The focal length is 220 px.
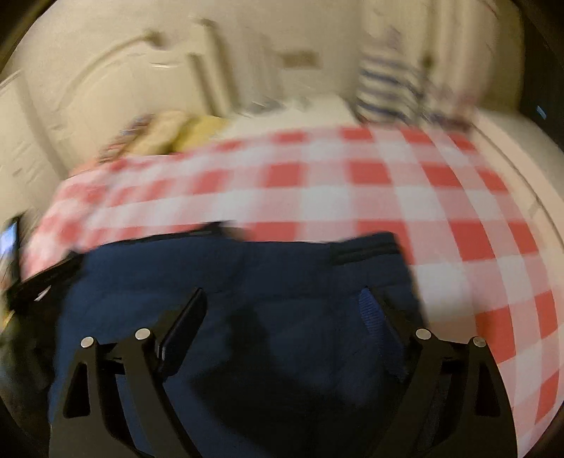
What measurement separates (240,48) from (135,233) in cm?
95.3

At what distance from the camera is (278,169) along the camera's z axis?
0.305m

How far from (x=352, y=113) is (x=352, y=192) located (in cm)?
66.0

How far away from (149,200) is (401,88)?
0.783m

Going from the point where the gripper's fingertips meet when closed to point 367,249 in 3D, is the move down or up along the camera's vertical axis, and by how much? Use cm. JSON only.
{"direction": "up", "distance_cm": 2.4}

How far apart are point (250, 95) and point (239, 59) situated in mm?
203

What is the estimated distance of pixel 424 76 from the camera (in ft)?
1.221

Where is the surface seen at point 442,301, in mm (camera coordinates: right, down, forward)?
(144, 61, 149)

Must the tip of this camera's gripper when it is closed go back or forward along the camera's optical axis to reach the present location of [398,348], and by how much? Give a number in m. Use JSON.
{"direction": "back", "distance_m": 0.065}

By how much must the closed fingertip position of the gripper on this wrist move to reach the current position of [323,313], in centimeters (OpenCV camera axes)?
(2.6, 1.6, 0.5)

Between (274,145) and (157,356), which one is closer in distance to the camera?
(157,356)

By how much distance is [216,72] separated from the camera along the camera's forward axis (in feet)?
2.537

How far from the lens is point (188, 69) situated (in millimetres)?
754

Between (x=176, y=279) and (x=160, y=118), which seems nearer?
(x=176, y=279)

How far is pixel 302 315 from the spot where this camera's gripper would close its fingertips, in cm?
2.2

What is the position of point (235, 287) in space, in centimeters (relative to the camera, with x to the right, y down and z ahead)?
(-3.3, 3.9, 15.1)

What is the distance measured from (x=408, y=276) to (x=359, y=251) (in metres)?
0.044

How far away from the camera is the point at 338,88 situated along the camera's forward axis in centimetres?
84.8

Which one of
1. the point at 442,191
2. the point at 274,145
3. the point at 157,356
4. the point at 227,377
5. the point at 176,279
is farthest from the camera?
the point at 274,145

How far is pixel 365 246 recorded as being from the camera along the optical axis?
0.160 m

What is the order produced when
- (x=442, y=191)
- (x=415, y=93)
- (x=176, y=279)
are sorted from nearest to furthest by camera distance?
(x=176, y=279) → (x=442, y=191) → (x=415, y=93)

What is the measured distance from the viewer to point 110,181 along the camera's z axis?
39.6 centimetres

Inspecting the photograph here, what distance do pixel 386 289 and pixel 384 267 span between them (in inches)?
0.71

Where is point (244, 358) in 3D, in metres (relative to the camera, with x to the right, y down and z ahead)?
(-0.024, 0.079, 0.120)

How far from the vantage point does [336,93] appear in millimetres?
870

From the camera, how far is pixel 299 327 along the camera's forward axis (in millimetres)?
131

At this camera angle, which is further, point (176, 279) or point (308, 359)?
point (176, 279)
